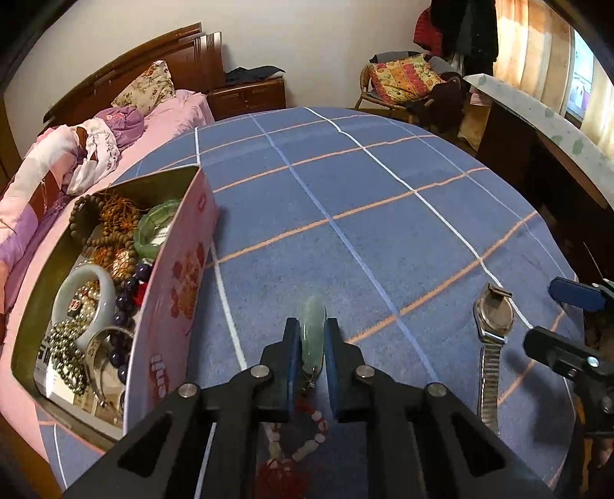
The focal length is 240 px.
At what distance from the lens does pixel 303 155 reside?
24.1 cm

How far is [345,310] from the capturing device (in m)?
0.137

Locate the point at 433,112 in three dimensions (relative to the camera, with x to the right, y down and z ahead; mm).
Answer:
(644, -795, 913)

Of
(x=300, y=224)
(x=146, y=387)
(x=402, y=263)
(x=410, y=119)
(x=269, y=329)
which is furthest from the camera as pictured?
(x=410, y=119)

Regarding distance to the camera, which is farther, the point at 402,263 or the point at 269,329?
the point at 402,263

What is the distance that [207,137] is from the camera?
0.279 metres

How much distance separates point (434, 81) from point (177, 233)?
1.481 meters

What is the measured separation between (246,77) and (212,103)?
31.1 centimetres

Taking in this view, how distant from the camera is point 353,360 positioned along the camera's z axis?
0.086 meters

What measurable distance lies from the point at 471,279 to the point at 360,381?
0.127m

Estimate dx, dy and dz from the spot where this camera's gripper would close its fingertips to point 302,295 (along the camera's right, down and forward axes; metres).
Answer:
(-0.004, -0.016, 0.014)

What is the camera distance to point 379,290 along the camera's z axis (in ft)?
0.473

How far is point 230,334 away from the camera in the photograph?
0.130m

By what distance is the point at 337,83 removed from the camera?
5.308 feet

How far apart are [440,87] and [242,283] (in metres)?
1.381

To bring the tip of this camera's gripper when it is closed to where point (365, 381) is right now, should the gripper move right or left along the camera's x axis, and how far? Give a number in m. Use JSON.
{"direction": "right", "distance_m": 0.020}

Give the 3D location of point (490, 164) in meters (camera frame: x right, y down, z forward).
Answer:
(0.929, -0.516, 0.866)

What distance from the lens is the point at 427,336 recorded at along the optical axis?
4.86 inches

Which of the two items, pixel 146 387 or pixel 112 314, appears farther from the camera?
pixel 112 314

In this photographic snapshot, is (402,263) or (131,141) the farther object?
(131,141)

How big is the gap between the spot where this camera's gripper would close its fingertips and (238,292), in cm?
5.1

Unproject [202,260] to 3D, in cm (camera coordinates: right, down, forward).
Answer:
(-7.5, -0.4, 15.5)

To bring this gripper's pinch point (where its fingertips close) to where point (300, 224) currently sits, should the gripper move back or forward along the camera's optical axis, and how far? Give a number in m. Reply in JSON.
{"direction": "forward", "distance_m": 0.050}

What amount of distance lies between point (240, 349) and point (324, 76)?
2.192m

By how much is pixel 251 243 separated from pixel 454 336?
153 mm

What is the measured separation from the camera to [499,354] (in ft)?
0.352

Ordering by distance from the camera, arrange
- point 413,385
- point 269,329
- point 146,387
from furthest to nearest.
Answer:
point 269,329
point 413,385
point 146,387
